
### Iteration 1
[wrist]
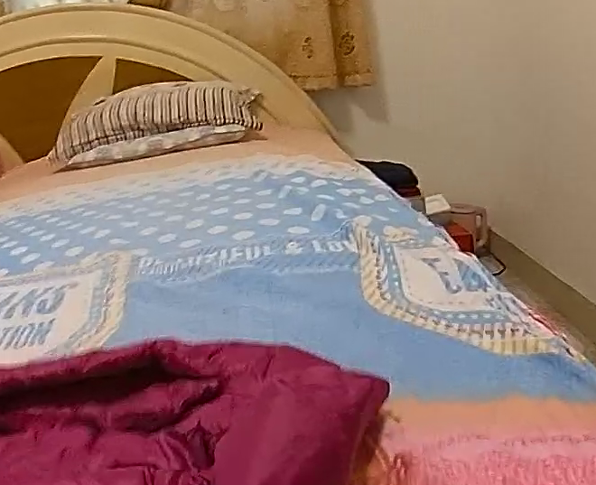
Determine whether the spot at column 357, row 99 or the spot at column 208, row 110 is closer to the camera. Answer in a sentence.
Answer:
The spot at column 208, row 110 is in front.
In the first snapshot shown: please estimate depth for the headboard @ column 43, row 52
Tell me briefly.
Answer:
Looks like 1.61 metres.
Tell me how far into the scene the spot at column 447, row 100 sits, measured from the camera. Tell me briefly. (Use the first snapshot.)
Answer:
Estimated at 1.90 metres.

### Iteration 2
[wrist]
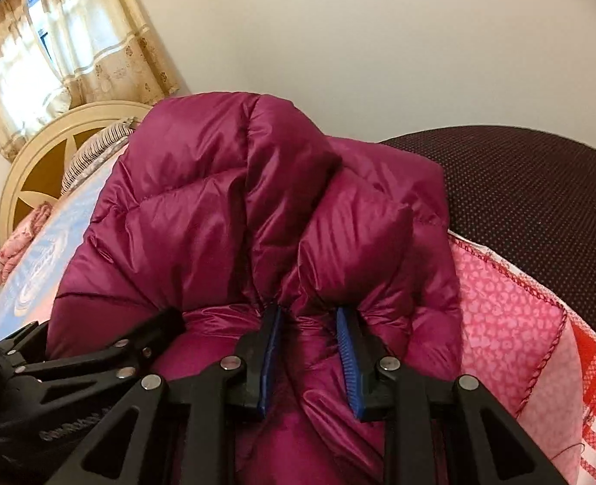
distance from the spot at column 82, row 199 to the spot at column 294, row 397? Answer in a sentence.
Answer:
That's roughly 1.12 metres.
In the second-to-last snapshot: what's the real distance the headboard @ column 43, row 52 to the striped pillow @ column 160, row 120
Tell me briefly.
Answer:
Around 0.54 metres, point to point.
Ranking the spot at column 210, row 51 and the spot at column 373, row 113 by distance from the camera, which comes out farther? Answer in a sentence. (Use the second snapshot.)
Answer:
The farther one is the spot at column 210, row 51.
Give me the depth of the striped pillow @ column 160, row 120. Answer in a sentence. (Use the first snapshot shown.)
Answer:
The depth is 1.48 metres.
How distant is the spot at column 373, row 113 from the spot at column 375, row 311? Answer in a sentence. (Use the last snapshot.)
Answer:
I'd say 1.13 metres.
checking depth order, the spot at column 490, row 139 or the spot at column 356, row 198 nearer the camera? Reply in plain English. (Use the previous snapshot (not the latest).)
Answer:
The spot at column 356, row 198, by the look of it.
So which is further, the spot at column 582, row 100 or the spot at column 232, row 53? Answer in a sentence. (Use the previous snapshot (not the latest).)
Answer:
It would be the spot at column 232, row 53.
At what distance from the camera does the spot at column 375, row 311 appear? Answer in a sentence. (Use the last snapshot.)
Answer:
I'd estimate 0.12 metres.
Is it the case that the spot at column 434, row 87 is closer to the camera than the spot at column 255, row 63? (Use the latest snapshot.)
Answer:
yes
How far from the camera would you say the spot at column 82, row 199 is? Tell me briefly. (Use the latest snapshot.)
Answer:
About 0.79 metres.
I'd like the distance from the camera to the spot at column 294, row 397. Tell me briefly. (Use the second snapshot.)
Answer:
Close to 0.09 metres.
